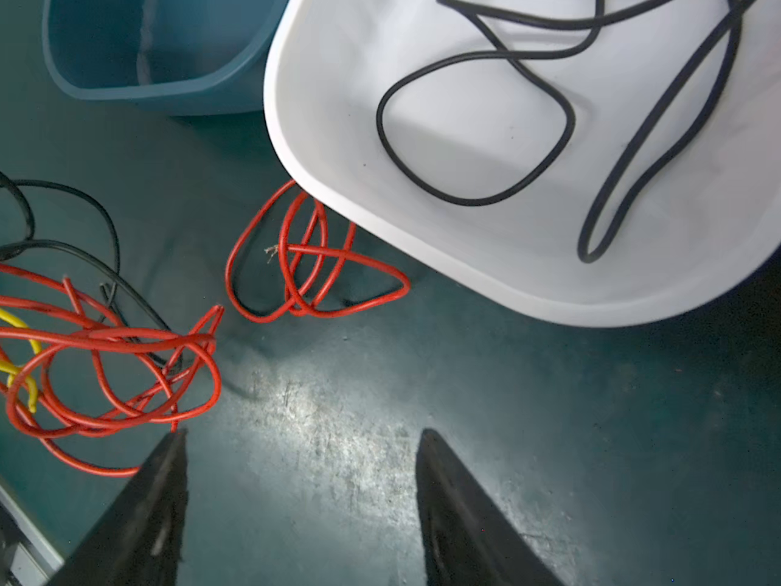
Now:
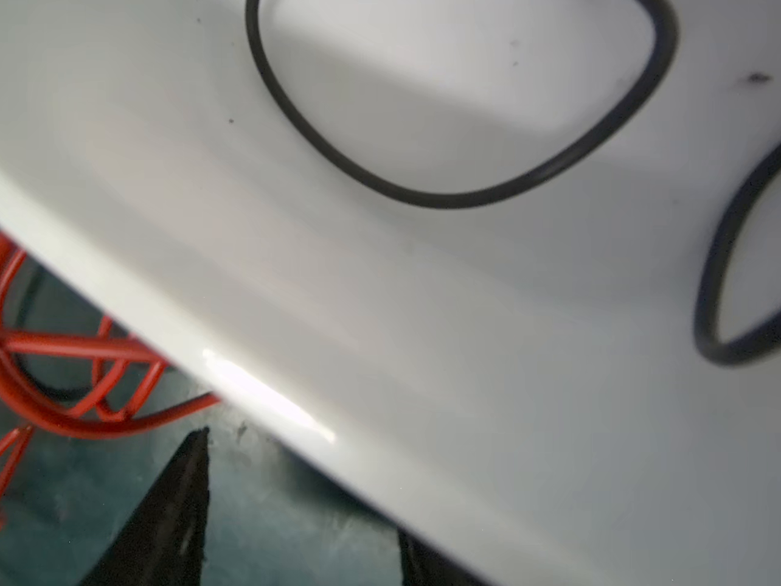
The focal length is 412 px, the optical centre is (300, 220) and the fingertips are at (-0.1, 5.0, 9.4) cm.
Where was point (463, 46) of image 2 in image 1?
[484, 128]
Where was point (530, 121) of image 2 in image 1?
[515, 162]
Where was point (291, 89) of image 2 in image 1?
[396, 148]
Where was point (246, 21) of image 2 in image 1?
[376, 116]
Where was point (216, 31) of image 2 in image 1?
[357, 120]
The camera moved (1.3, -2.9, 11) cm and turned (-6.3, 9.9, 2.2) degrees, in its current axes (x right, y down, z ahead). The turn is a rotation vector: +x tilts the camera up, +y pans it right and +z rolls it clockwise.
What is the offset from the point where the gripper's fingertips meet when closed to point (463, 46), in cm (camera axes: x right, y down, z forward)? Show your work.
Match in image 1: (484, 128)
Lens distortion: small
Corrected for the turn = (484, 128) rotated by (6.3, -9.9, -2.2) degrees = (404, 80)
Shift in x = 404 - 463 = -59 px
Pixels from centre = 404 - 300 = 104 px
Depth = (focal length * move right - pixels from centre * move ahead) / shift = (412 * 1.3 - 104 * 11) / (-59) = (535.6 - 1144) / (-59) = -608.4 / (-59) = 10.3 cm
Right of the camera ≈ 4.0 cm
Down from the camera ≈ -4.0 cm
From the fingertips = (right, down, depth) - fingertips = (4.0, -4.0, 10.3) - (-0.1, 5.0, 9.4) = (4.1, -9.0, 0.9) cm
Between the fingers? no
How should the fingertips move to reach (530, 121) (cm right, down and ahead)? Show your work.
Match in image 1: (515, 162)
Lens distortion: small
Corrected for the turn = (515, 162) rotated by (6.3, -9.9, -2.2) degrees = (432, 114)
Shift in x = 432 - 530 = -98 px
Pixels from centre = 432 - 300 = 132 px
Depth = (focal length * move right - pixels from centre * move ahead) / shift = (412 * 1.3 - 132 * 11) / (-98) = (535.6 - 1452) / (-98) = -916.4 / (-98) = 9.4 cm
Right of the camera = (x - centre x) * depth / focal length = (530 - 300) * 9.4 / 412 = 5.2 cm
Down from the camera = (y - centre y) * depth / focal length = (121 - 220) * 9.4 / 412 = -2.3 cm
From the fingertips = (right, down, depth) - fingertips = (5.2, -2.3, 9.4) - (-0.1, 5.0, 9.4) = (5.3, -7.3, 0.0) cm
Between the fingers? no
